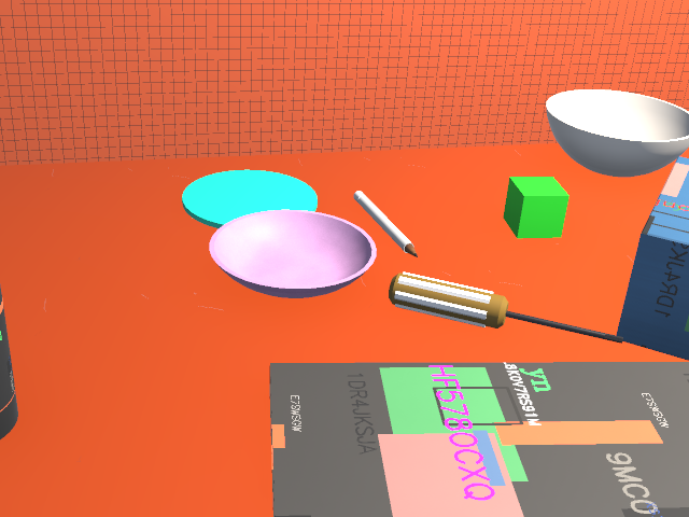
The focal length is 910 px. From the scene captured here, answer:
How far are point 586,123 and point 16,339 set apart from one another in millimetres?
528

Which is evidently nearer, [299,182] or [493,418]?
[493,418]

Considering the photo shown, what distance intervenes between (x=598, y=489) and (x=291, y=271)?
0.802 feet

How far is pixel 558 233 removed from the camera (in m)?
0.65

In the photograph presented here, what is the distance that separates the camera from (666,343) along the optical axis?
522 millimetres

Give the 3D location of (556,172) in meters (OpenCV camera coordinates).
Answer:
(0.175, -0.071, 0.754)

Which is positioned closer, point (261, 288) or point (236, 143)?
point (261, 288)

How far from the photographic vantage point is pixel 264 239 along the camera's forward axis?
60.1cm

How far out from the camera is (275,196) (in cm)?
67.1

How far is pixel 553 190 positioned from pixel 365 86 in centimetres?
42.4

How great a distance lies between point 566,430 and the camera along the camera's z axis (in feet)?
1.44

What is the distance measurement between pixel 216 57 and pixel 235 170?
0.30 metres

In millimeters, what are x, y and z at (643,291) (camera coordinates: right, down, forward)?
(169, 19, 515)

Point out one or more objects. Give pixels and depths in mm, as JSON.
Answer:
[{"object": "bowl", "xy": [620, 123], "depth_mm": 810}, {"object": "block", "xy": [535, 207], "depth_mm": 634}, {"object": "pen", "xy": [384, 223], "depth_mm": 637}]

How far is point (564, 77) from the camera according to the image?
3.529 ft

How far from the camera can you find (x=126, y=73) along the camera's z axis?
94.6 cm

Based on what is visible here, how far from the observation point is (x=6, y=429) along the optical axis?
43.0 centimetres

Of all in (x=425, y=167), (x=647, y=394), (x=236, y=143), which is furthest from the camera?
(x=236, y=143)
